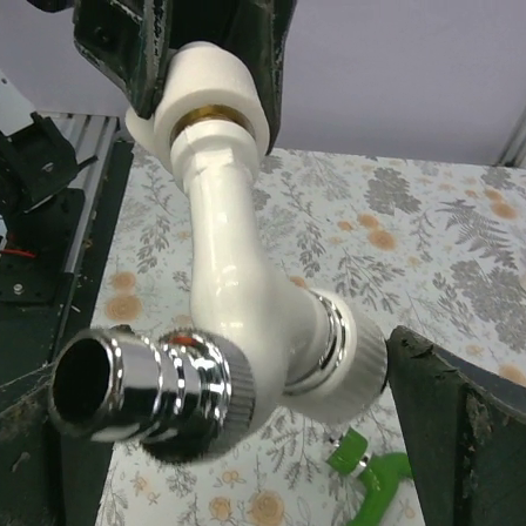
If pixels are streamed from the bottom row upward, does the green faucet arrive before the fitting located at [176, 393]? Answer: yes
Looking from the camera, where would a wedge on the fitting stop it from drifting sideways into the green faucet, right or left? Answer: right
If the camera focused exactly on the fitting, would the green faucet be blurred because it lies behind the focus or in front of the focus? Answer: behind the focus
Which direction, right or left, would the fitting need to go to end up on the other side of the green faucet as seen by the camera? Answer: right
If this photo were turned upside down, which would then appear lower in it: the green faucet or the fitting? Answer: the fitting
